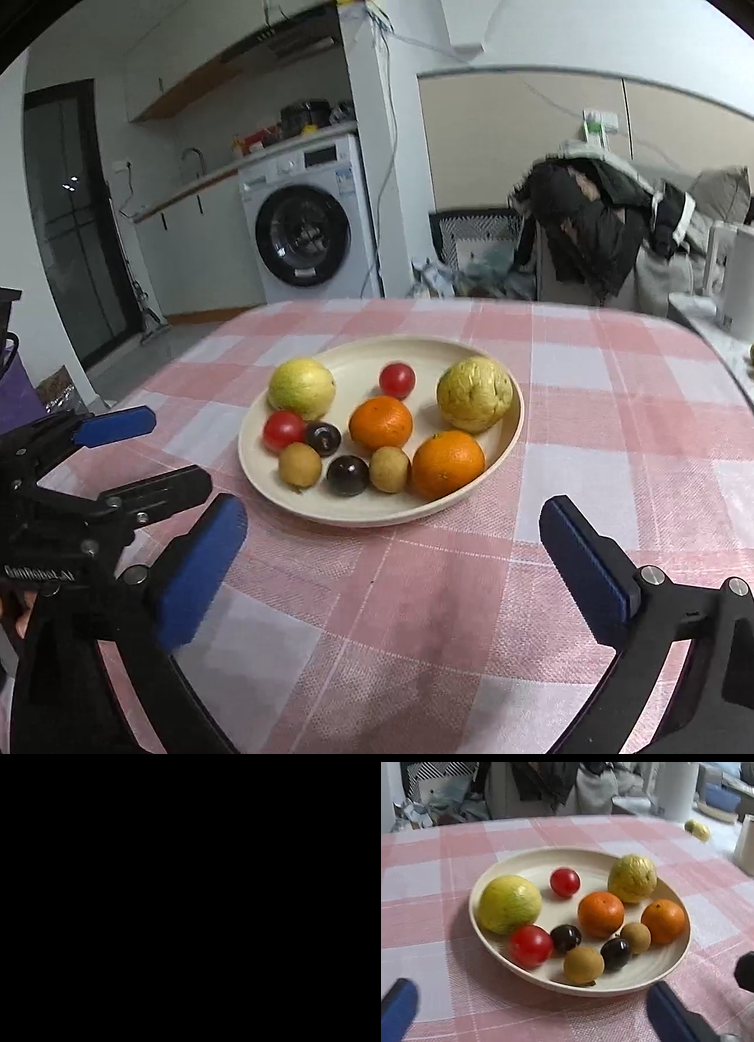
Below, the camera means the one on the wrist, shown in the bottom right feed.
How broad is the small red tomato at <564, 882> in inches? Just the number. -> 1.2
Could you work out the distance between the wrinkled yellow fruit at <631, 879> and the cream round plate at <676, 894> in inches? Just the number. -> 2.1
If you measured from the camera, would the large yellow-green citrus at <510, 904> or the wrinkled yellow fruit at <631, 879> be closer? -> large yellow-green citrus
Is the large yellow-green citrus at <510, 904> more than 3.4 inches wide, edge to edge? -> Nope.
